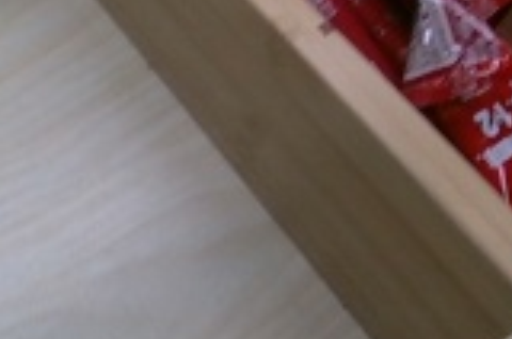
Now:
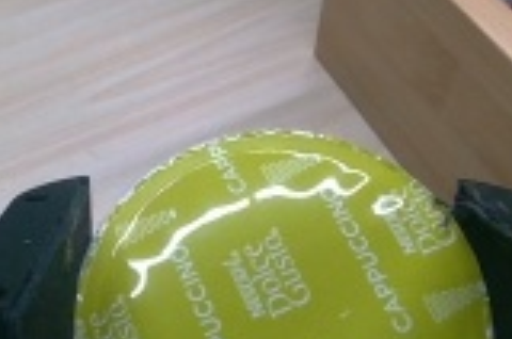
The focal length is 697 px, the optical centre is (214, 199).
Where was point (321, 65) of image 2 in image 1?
out of view
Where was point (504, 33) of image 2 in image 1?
out of view
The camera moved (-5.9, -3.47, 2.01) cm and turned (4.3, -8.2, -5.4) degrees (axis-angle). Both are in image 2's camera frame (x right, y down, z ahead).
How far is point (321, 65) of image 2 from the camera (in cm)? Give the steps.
Match in image 1: out of view, so can't triangulate
Depth by eye ~ 27.6 cm
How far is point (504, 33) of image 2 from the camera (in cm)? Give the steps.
Match in image 1: out of view, so can't triangulate
Depth by eye ~ 18.2 cm
